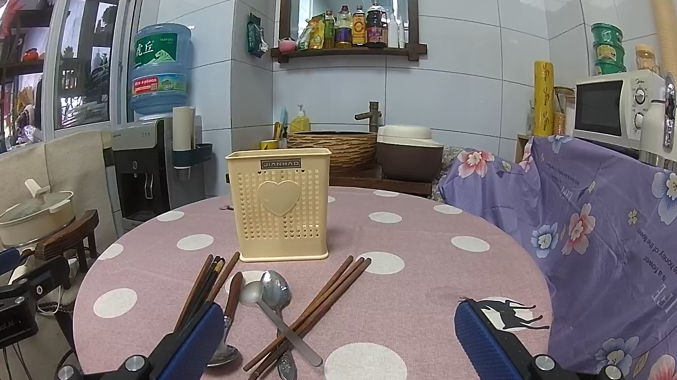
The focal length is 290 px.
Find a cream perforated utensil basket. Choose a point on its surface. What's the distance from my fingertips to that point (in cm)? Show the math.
Where the fingertips would meet: pixel (340, 300), depth ≈ 12.9 cm
Cream perforated utensil basket: pixel (279, 188), depth ≈ 37.7 cm
Forward = object depth − fingertip depth = 37.7 − 12.9 = 24.8 cm
Right of the fingertips ≈ -7.9 cm
Down from the fingertips ≈ -8.0 cm
Total distance = √(forward² + right² + down²) = √(24.8² + (-7.9)² + (-8.0)²) = 27.2 cm
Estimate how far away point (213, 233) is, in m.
0.511
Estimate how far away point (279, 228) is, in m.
0.400
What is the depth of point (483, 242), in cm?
47.6
